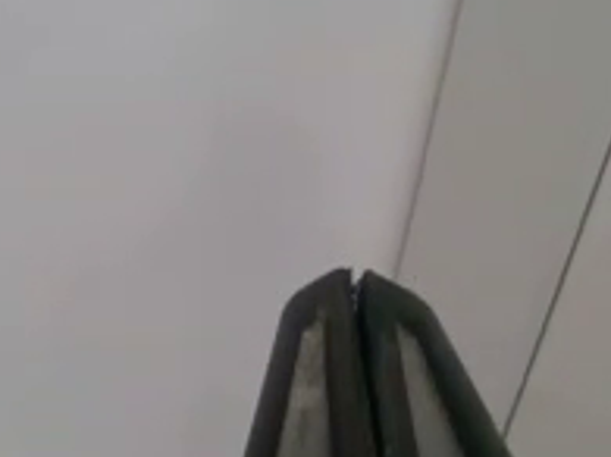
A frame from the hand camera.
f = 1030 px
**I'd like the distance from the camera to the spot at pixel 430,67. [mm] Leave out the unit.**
795

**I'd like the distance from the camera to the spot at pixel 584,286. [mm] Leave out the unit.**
524

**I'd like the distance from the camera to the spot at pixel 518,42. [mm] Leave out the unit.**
612

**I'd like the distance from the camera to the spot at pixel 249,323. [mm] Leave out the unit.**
932

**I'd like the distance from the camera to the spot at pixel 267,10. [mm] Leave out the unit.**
760

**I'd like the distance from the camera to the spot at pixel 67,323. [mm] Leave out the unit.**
923

